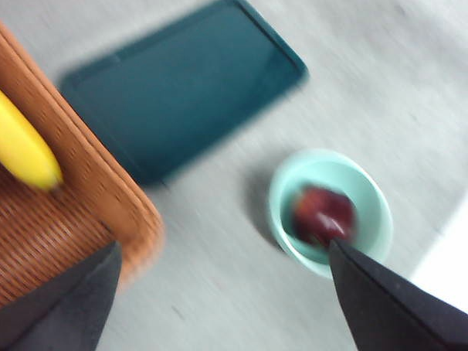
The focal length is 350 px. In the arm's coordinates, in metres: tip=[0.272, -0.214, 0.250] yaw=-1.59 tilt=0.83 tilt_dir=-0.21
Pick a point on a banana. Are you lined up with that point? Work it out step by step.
Banana: at (3, 130)
Spot straight below the gripper: (179, 303)
Error right in the image ~ -0.156 m
Error up in the image ~ 0.127 m
Image right, in the arm's axes = (cos(yaw), sin(yaw)) = (cos(-1.59), sin(-1.59)) = (-0.019, -1.000)
Image up, in the arm's axes = (-sin(yaw), cos(yaw)) = (1.000, -0.019)
Move = error right * image right + error up * image up = -0.156 * (-0.019, -1.000) + 0.127 * (1.000, -0.019) = (0.130, 0.154) m
Target = tip + move = (0.272, -0.214) + (0.130, 0.154) = (0.402, -0.060) m
Distance to move = sqrt(0.130**2 + 0.154**2) = 0.202 m
Lined up (within 0.02 m)? 0.202 >= 0.02, so no
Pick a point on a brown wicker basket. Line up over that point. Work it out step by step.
Brown wicker basket: at (32, 233)
Spot straight below the gripper: (179, 303)
Error right in the image ~ -0.131 m
Error up in the image ~ 0.054 m
Image right, in the arm's axes = (cos(yaw), sin(yaw)) = (cos(-1.59), sin(-1.59)) = (-0.019, -1.000)
Image up, in the arm's axes = (-sin(yaw), cos(yaw)) = (1.000, -0.019)
Move = error right * image right + error up * image up = -0.131 * (-0.019, -1.000) + 0.054 * (1.000, -0.019) = (0.056, 0.130) m
Target = tip + move = (0.272, -0.214) + (0.056, 0.130) = (0.328, -0.084) m
Distance to move = sqrt(0.056**2 + 0.130**2) = 0.142 m
Lined up before the move (within 0.02 m)? 0.142 >= 0.02, so no
